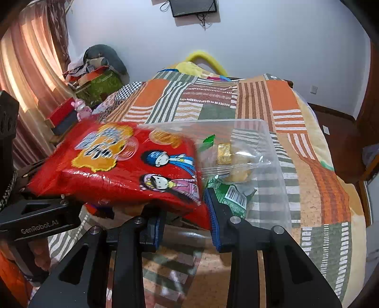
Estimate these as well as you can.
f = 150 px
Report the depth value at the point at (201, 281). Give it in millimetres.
Looks like 116 millimetres.

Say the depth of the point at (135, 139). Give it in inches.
Approximately 4.2 inches.

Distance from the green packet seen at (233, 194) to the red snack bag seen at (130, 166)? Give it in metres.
I get 0.090 metres.

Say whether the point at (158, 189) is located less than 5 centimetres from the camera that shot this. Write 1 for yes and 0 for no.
0

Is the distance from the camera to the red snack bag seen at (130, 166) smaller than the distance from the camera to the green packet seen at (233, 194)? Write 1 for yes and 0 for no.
1

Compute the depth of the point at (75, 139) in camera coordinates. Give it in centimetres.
I'd say 9.8 centimetres.

